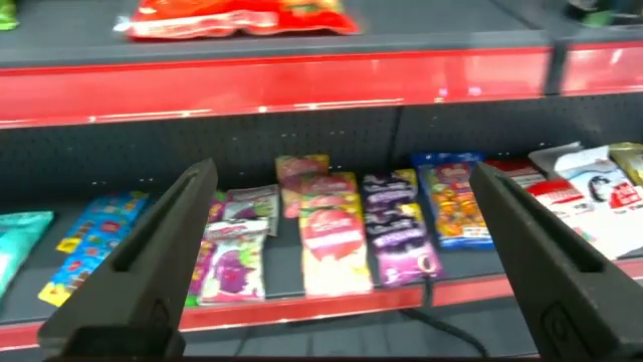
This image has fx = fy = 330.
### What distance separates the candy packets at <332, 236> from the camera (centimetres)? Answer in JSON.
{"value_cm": 58.9}

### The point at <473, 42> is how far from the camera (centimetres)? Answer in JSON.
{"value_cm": 25.7}

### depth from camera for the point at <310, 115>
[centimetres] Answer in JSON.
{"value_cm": 63.2}

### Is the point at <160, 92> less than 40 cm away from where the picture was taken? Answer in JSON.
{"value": true}

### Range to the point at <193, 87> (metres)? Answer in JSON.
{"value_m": 0.246}

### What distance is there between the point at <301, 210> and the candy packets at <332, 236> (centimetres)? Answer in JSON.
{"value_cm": 7.4}

